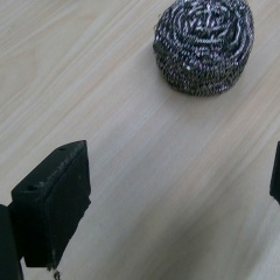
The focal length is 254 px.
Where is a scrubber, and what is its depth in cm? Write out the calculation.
Pixel: (204, 46)
Edges: (153, 48), (251, 48)
Size in pixels = 251 - 153 = 98 px
Physical size ≈ 5.4 cm
Depth = focal length · physical size / size in pixels = 254 · 5.4 / 98 = 14.0 cm
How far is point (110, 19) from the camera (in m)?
0.195
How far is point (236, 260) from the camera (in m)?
0.129
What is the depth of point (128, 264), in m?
0.132
